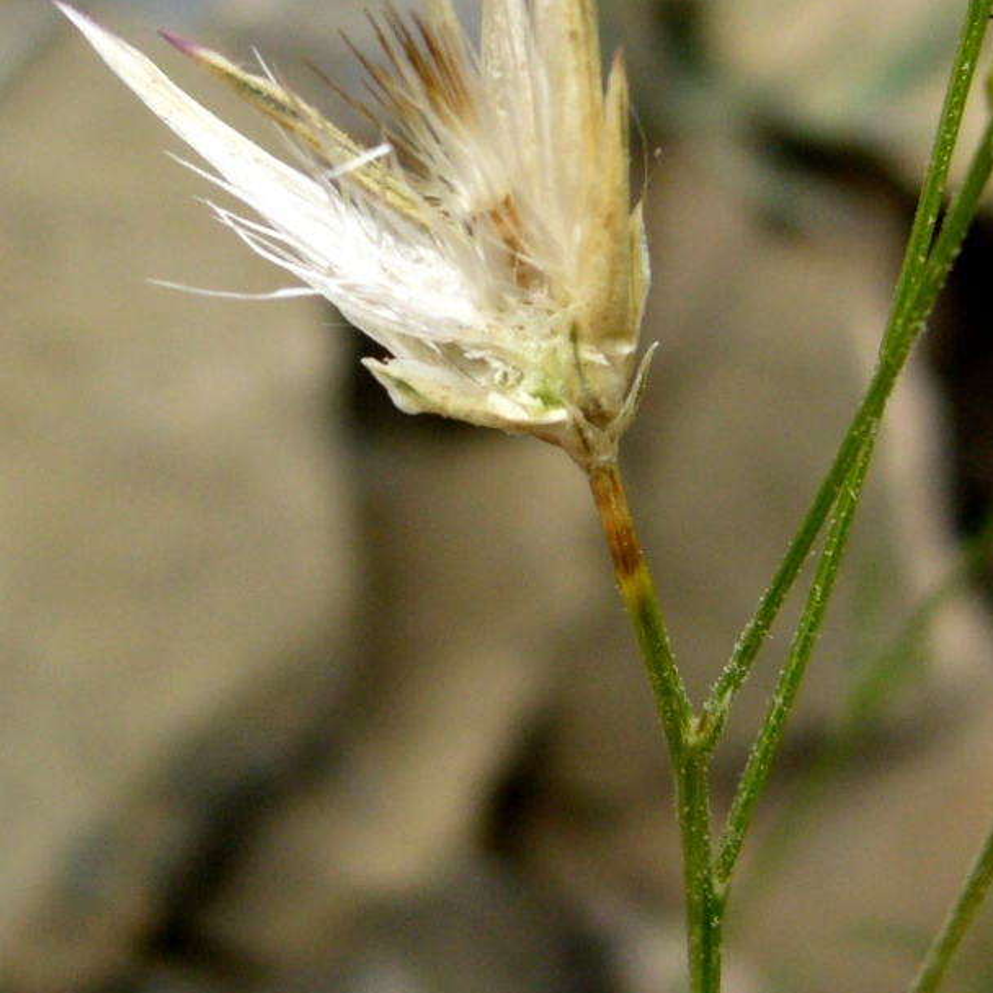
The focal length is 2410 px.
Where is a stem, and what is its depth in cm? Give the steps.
Pixel: (791, 676)
Edge pixels: (719, 882), (869, 448)
Span in the image = sqrt((869 - 719)^2 + (882 - 448)^2) = 459 px
Physical span ≈ 1.1 cm
Distance = focal length * physical span / span in the image = 2410 * 1.1 / 459 = 5.8 cm
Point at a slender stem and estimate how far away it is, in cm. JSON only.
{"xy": [683, 786], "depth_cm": 6.0}
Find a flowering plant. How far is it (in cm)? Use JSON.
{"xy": [461, 164], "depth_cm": 6.3}
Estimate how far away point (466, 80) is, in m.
0.06
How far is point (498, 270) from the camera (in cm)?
6.2
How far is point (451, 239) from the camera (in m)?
0.06
